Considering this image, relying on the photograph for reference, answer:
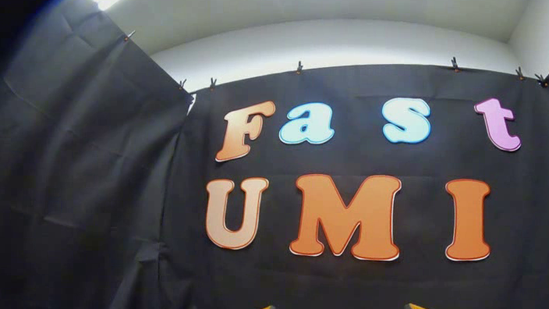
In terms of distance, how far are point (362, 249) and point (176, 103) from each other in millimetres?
1435

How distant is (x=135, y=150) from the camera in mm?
1171

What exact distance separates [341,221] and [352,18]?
2059mm

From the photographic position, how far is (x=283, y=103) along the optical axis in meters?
1.272

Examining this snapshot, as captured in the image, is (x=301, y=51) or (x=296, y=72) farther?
(x=301, y=51)

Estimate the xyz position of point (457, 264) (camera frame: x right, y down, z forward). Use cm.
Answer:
(55.6, 37.5, 56.9)

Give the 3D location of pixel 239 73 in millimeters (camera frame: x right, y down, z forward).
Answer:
(-284, -687, 1811)

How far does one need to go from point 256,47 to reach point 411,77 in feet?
4.498

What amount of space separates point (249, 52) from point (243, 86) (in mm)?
683

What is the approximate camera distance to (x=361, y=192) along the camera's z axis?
0.836 metres

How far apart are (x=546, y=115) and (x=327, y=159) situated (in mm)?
1072

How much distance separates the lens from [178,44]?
2.619 m

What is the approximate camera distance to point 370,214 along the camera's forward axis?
777mm

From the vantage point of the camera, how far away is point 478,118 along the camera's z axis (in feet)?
2.652

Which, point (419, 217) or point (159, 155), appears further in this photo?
point (159, 155)

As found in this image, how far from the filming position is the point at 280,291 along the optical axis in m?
0.775

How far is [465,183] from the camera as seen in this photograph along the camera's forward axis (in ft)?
2.291

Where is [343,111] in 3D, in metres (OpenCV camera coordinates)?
(0.290, -0.225, 1.087)

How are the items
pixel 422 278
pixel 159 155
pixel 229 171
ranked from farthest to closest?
1. pixel 159 155
2. pixel 229 171
3. pixel 422 278

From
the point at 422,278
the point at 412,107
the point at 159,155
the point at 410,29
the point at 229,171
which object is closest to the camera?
the point at 422,278

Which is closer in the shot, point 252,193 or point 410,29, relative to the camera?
point 252,193

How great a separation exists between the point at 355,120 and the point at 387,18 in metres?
1.565

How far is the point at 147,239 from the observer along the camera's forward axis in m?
1.071
